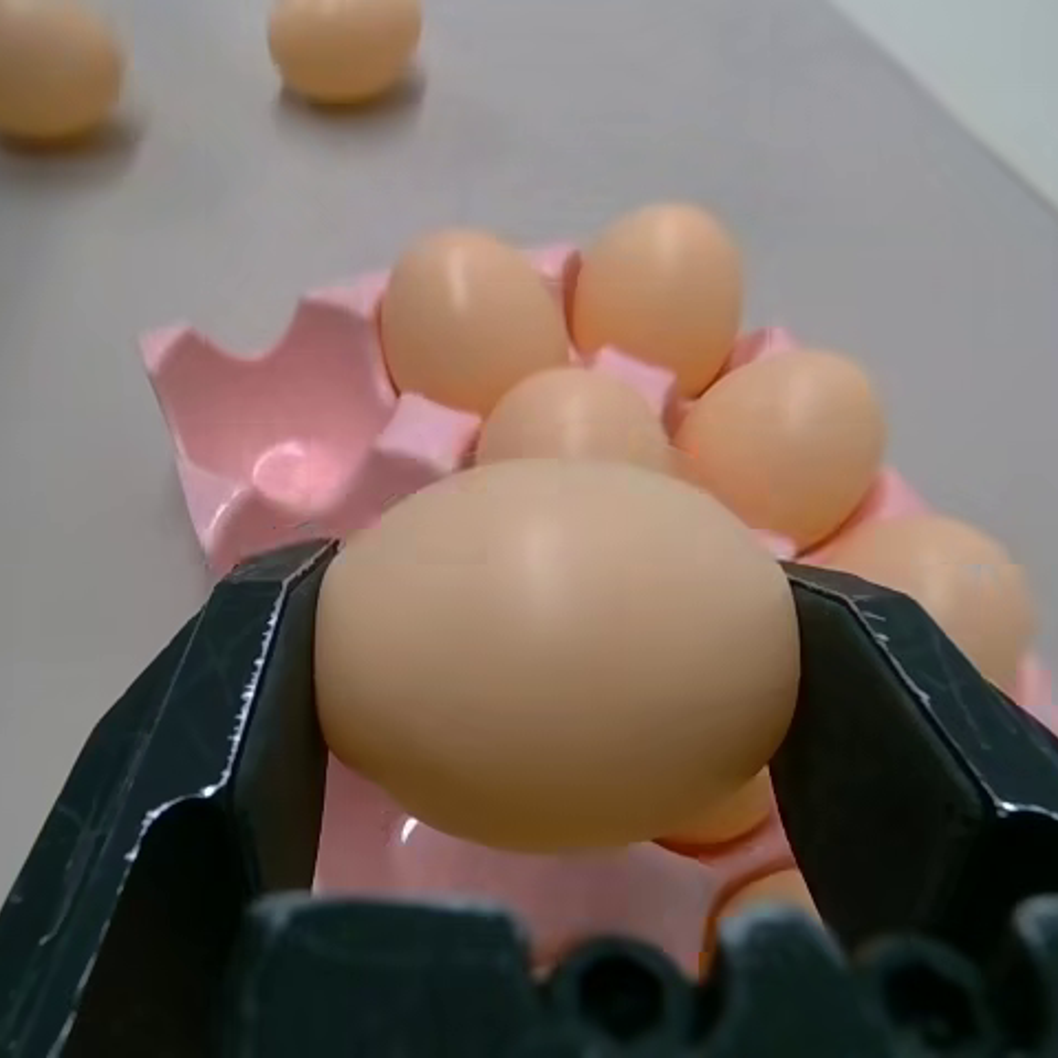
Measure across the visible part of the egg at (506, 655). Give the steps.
Real size ≈ 4.5 cm
Edge pixels: (316, 655), (796, 655)
Size in the image = 796 - 316 = 480 px
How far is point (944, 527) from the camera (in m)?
0.154
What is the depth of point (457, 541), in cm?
8.0
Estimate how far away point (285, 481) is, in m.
0.190
